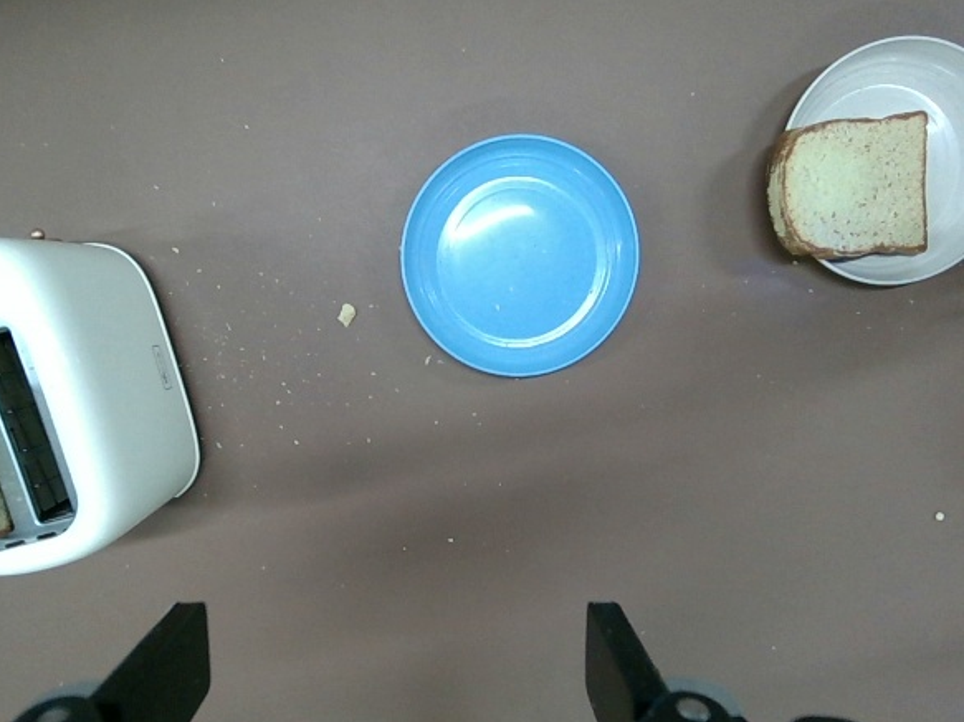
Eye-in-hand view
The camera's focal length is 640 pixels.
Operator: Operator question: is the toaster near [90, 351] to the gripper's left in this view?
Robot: Yes
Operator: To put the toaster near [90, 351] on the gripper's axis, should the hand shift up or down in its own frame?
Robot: up
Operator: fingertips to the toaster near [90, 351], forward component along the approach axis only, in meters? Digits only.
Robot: 0.267
